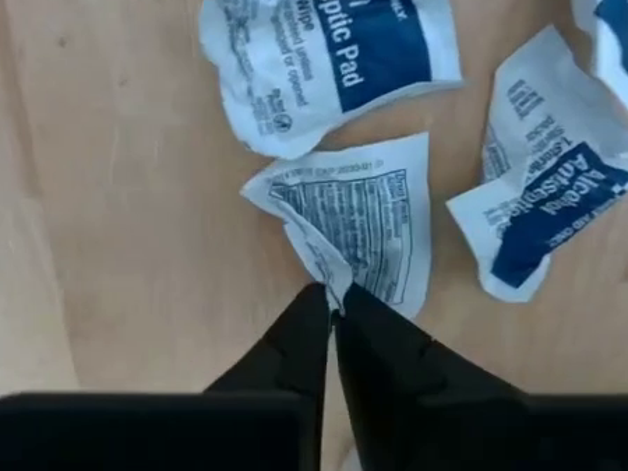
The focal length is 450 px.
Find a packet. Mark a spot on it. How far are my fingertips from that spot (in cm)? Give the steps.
Where the fingertips would meet: at (327, 298), depth ≈ 10.9 cm
Packet: at (330, 38), depth ≈ 8.1 cm
Forward = object depth - fingertip depth = 8.1 - 10.9 = -2.8 cm
Right of the fingertips ≈ -0.2 cm
Down from the fingertips ≈ -5.1 cm
Total distance = sqrt(forward^2 + right^2 + down^2) = sqrt((-2.8)^2 + (-0.2)^2 + (-5.1)^2) = 5.8 cm
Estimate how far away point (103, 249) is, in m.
0.102
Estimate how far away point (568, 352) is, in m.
0.126
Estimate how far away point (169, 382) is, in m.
0.122
